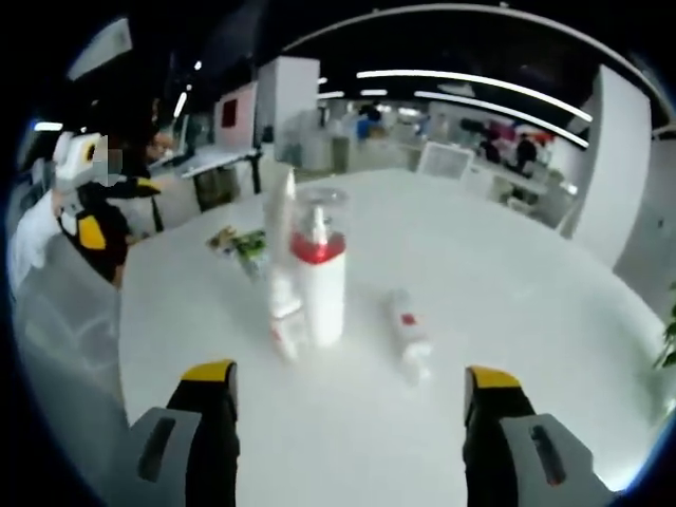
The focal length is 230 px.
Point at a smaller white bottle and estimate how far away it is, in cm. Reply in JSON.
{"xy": [414, 343], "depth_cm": 22.2}
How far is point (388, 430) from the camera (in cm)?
16.5
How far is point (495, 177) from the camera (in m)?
1.753
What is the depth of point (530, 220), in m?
0.675
